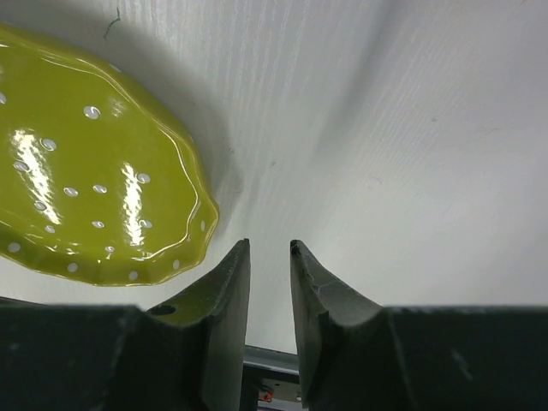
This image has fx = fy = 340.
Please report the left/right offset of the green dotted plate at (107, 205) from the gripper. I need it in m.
The TCP must translate sideways to align with the green dotted plate at (107, 205), by 0.109 metres to the left.
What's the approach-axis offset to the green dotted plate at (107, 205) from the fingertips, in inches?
Depth-wise, along the approach, the green dotted plate at (107, 205) lies in front of the fingers by 2.3 inches.
